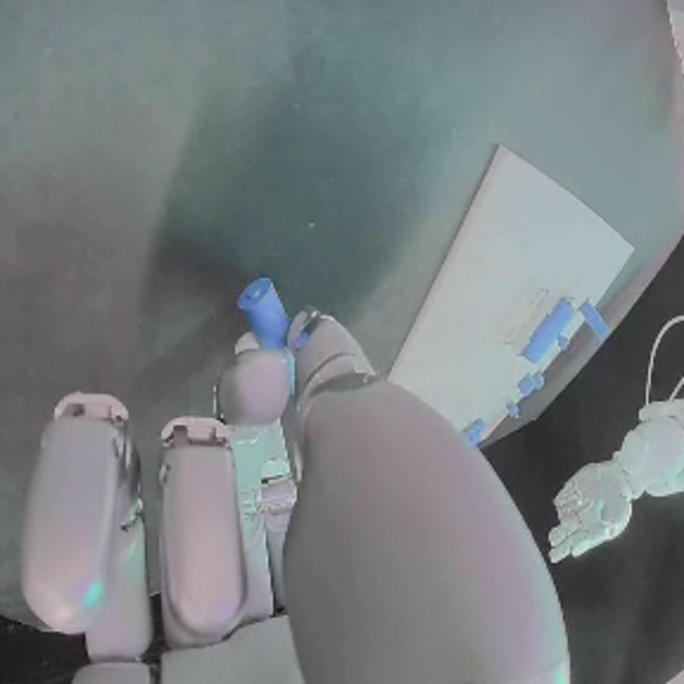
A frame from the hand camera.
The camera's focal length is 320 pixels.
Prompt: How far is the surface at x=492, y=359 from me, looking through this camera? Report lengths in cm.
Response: 30.9 centimetres

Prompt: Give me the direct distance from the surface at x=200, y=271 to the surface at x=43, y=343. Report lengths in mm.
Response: 71 millimetres

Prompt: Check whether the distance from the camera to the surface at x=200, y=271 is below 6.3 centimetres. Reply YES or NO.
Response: NO

